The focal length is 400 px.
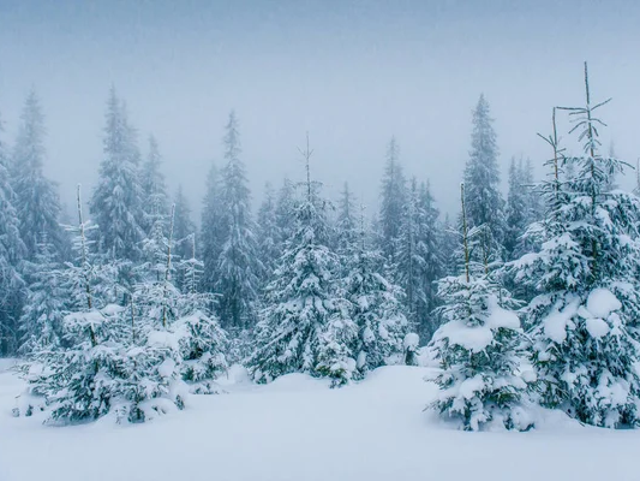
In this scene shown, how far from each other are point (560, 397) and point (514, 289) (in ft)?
77.1

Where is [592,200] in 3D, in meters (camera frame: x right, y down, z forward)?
(6.10, -0.90, 8.70)

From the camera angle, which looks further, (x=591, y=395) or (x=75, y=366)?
(x=75, y=366)

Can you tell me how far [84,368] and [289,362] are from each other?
870 centimetres

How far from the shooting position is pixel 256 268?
110ft

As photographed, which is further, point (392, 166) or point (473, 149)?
point (392, 166)

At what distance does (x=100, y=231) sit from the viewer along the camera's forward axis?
93.5 feet

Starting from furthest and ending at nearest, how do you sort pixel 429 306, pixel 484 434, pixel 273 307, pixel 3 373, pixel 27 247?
1. pixel 429 306
2. pixel 27 247
3. pixel 3 373
4. pixel 273 307
5. pixel 484 434

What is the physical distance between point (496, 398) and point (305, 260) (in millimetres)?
9729

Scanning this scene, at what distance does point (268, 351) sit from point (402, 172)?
91.3ft

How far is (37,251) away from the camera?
28433 mm

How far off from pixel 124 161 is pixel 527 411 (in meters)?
29.0

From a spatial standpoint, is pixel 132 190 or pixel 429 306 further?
pixel 429 306

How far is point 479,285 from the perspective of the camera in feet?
28.1

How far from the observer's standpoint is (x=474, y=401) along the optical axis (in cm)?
824

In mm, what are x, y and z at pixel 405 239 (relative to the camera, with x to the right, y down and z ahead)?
(7246, -50, 33483)

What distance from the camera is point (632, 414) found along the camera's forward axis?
27.1 feet

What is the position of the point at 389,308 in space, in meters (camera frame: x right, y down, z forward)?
(3.43, 3.32, 19.39)

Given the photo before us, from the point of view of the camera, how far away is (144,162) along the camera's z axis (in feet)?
117

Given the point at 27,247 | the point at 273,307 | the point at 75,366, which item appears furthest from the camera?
the point at 27,247

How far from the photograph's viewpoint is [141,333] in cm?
1139

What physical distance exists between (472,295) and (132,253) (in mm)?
25700

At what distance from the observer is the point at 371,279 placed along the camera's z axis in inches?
717
